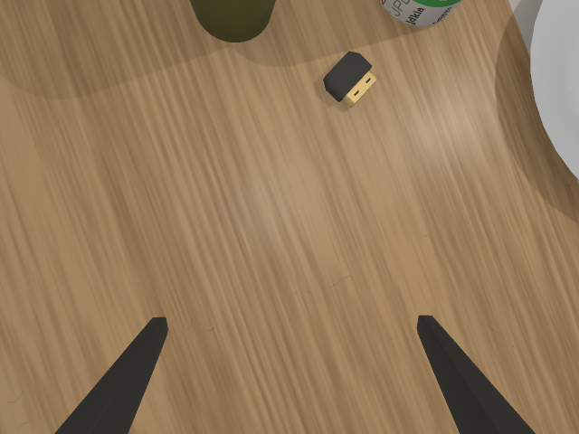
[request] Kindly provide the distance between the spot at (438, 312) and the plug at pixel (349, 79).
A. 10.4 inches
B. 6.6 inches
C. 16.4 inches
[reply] B.
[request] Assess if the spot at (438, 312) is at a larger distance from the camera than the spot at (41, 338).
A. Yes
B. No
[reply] A.
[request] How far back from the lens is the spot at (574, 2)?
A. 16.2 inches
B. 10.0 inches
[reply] B.
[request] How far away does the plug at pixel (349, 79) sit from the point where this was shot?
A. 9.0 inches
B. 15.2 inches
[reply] A.
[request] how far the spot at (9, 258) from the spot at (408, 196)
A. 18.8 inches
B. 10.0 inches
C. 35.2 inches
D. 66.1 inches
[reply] B.
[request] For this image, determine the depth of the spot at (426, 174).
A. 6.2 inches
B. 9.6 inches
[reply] B.
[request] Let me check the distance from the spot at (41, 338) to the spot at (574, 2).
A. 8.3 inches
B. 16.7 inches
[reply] B.
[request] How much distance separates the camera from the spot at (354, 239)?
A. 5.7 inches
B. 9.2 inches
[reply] B.
